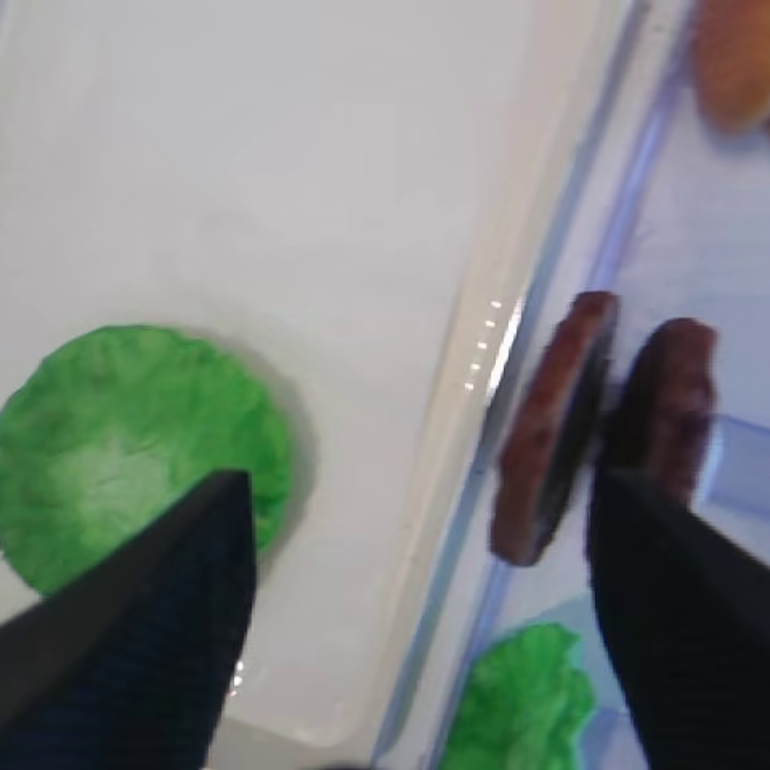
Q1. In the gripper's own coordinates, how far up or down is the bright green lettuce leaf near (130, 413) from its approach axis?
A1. down: 6.6 cm

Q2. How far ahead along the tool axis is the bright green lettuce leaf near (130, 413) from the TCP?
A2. 17.8 cm

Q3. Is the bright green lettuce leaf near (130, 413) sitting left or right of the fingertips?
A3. left

